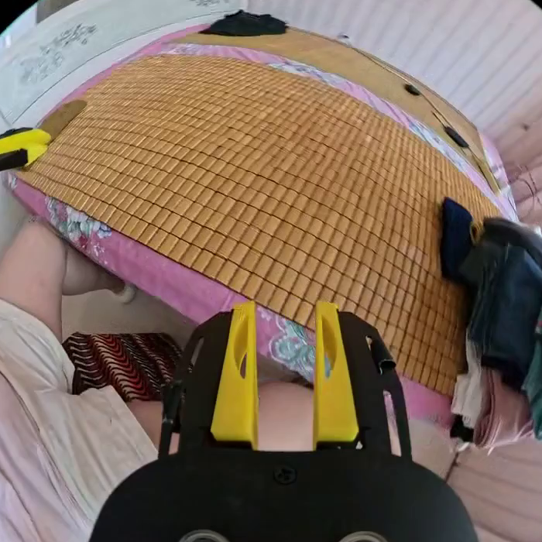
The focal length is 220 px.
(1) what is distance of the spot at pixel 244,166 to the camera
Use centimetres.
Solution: Around 43.0cm
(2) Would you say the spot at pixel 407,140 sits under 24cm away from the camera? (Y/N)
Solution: N
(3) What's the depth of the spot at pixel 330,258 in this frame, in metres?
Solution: Around 0.379m
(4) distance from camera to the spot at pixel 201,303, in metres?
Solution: Around 0.336m
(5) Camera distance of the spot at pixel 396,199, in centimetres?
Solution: Around 46.3cm
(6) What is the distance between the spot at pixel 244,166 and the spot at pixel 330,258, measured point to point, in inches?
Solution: Around 10.2in
